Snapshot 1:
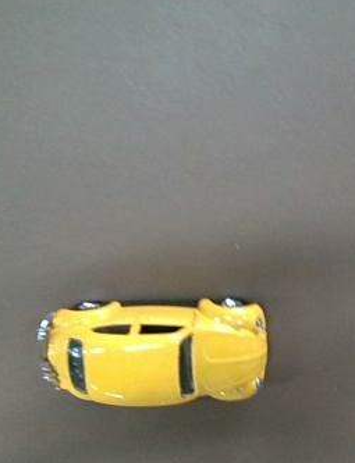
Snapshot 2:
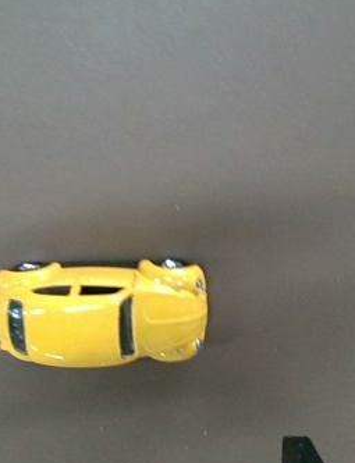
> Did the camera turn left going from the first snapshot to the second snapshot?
no
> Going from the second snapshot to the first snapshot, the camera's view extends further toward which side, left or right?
left
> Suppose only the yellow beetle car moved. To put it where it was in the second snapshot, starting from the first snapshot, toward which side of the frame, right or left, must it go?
left
